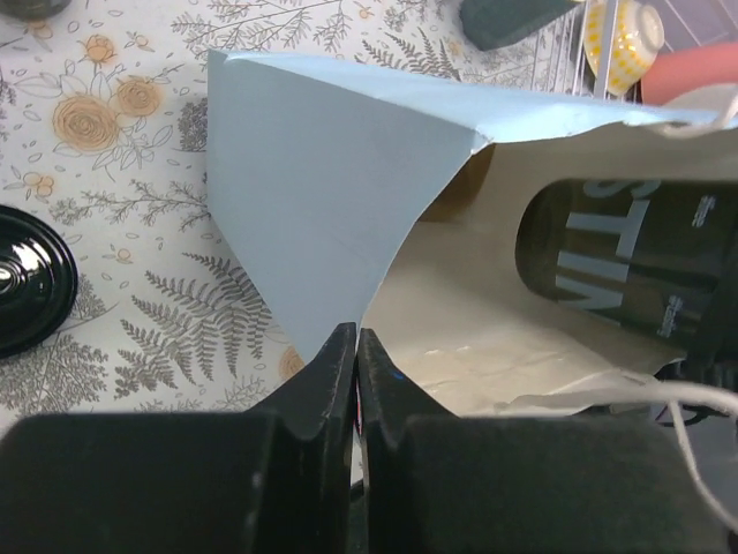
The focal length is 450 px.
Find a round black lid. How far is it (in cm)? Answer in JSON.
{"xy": [29, 283], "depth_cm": 26.9}
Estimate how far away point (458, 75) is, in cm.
47.8
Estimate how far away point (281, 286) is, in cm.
20.8
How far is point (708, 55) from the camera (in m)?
0.56
